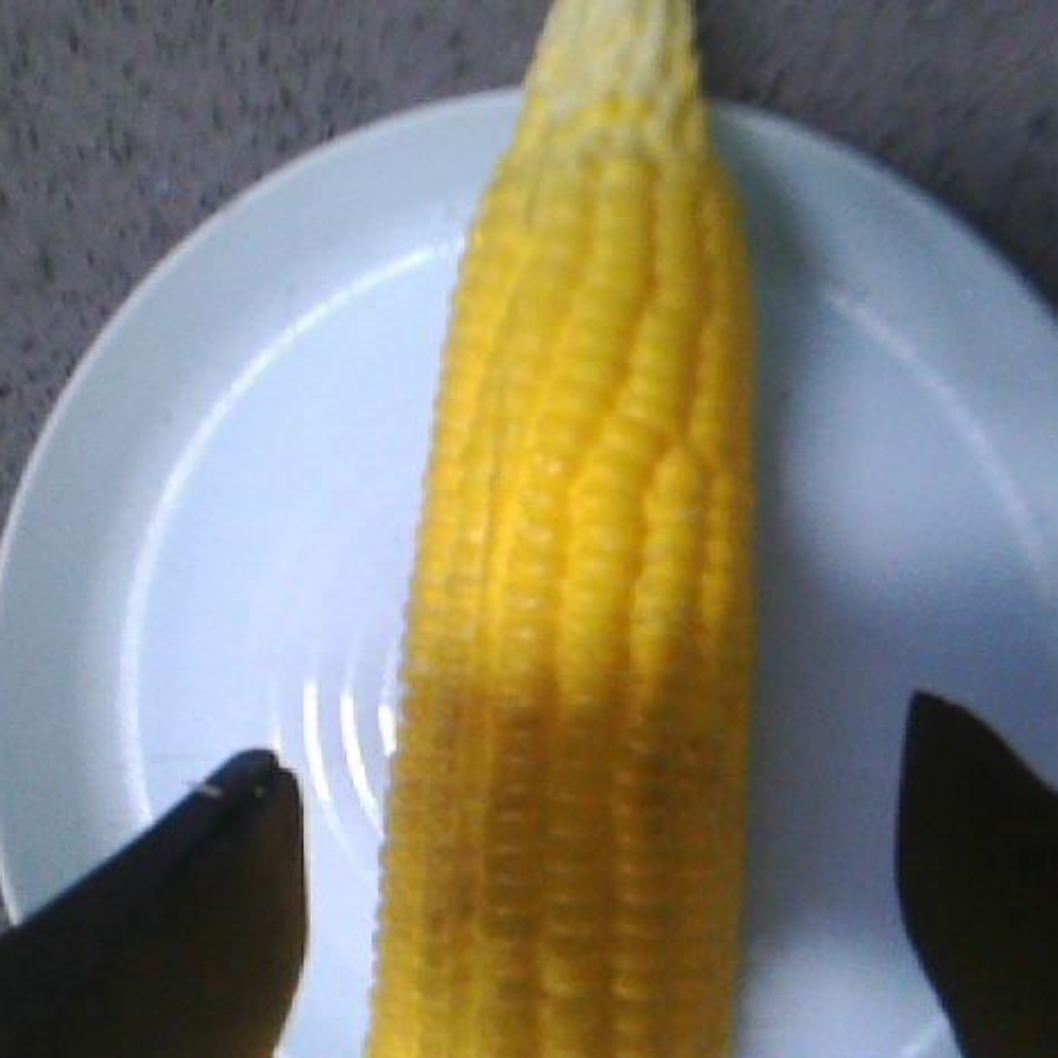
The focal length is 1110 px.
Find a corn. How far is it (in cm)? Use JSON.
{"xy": [565, 848], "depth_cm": 12.6}
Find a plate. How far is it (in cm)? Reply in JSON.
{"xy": [202, 567], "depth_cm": 19.2}
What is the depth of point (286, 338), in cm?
18.8
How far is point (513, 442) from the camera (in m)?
0.134
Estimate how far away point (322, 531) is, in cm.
18.8
